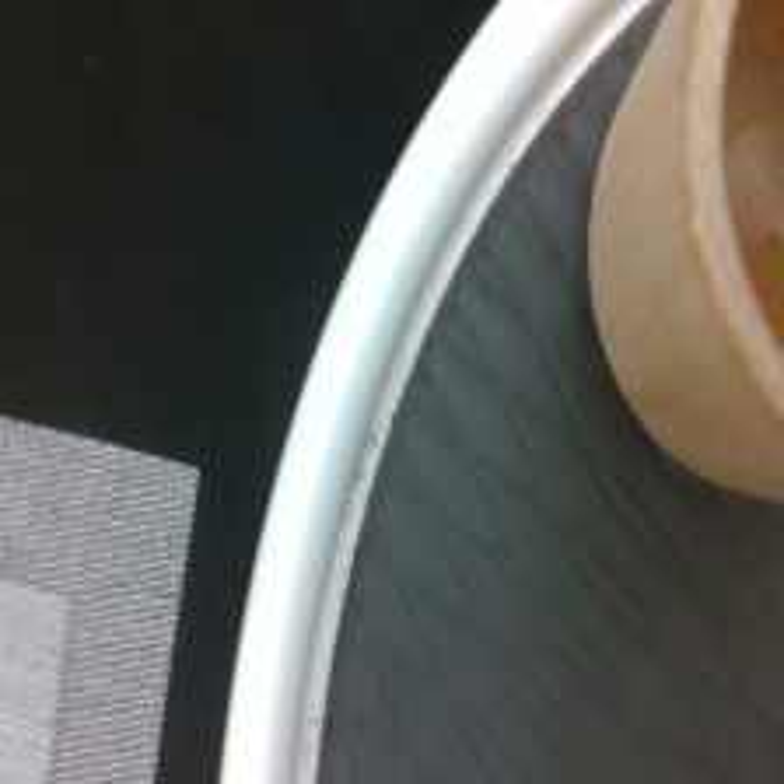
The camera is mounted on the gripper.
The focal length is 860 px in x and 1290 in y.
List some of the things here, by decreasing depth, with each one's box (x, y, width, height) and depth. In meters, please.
1. gray woven placemat: [0, 420, 200, 364]; 0.346 m
2. round gray tray: [318, 4, 466, 780]; 0.164 m
3. light wooden cup: [592, 0, 192, 500]; 0.099 m

